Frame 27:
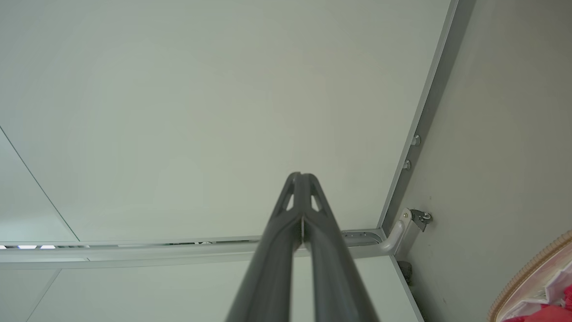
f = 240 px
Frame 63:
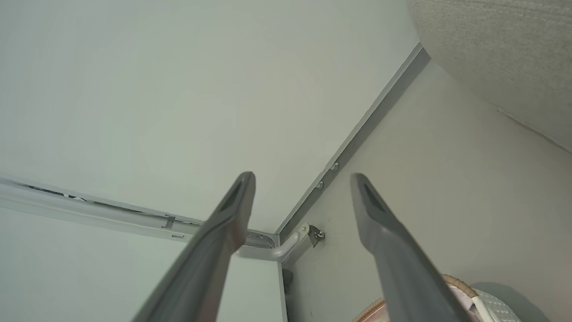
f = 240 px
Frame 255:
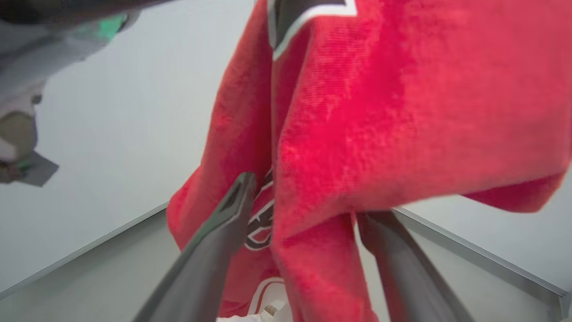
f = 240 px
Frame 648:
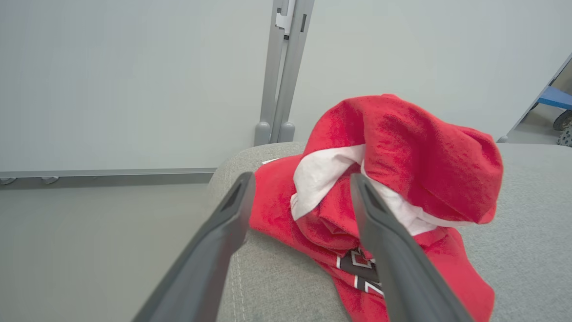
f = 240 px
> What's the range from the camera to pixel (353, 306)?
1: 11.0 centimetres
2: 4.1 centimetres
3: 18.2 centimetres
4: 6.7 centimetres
3
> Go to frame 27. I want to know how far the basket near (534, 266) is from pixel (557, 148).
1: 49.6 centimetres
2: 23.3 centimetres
2
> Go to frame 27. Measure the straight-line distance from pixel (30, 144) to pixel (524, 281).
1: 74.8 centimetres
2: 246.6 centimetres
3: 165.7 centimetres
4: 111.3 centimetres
4
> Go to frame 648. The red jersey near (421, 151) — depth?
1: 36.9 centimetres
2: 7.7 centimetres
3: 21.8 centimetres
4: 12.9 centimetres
4
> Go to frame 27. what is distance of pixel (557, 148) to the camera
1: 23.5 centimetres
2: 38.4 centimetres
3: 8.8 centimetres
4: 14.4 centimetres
2
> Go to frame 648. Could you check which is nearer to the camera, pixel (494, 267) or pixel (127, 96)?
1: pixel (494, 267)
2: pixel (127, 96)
1
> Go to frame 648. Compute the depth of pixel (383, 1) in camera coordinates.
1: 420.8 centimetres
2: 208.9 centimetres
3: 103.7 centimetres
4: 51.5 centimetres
4
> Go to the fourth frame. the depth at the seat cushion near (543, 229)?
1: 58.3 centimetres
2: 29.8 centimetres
2
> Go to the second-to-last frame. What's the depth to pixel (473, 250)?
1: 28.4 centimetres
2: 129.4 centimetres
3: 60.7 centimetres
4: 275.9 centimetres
3
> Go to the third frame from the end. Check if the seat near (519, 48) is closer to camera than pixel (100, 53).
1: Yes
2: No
1
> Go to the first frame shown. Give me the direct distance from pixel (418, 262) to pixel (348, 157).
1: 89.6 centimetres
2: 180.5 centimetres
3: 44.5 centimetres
3
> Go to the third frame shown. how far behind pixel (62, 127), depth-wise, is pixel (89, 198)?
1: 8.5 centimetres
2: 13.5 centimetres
1
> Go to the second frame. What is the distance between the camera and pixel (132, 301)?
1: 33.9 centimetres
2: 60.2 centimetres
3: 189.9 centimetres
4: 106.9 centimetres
2
